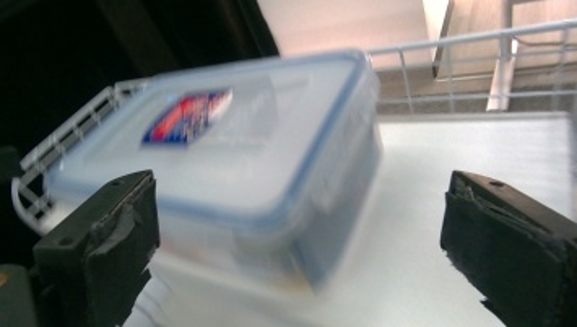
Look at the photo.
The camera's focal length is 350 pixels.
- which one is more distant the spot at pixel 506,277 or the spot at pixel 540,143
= spot at pixel 540,143
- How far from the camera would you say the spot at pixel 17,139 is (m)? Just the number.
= 1.019
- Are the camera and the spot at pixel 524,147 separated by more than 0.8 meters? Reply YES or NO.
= NO.
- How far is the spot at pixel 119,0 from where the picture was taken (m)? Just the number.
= 1.267
